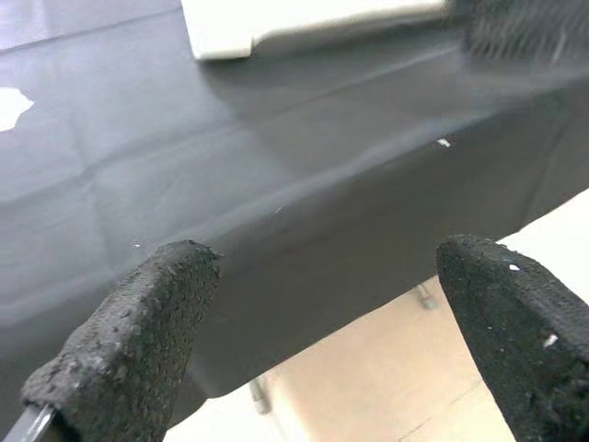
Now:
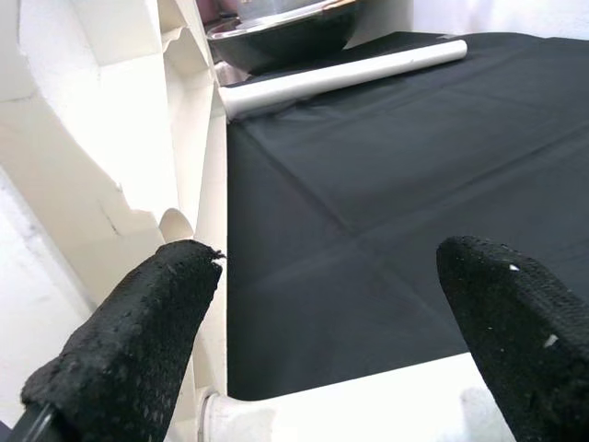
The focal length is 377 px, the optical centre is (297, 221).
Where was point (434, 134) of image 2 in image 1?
out of view
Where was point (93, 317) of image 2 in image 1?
on the gripper
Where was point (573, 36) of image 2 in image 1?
out of view
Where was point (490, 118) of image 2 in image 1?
out of view
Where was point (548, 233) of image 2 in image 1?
out of view
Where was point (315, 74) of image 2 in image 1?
out of view
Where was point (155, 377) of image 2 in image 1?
on the gripper
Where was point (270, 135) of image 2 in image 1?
out of view
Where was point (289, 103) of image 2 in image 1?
out of view
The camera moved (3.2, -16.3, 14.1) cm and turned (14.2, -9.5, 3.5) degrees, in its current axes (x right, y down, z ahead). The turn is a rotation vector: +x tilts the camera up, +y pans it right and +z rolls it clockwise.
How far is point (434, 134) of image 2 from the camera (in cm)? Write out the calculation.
Match in image 1: out of view, so can't triangulate
Depth by eye: about 40.5 cm
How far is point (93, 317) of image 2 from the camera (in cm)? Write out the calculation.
Match in image 1: it moves with the camera, so can't triangulate
Depth by eye: about 6.4 cm
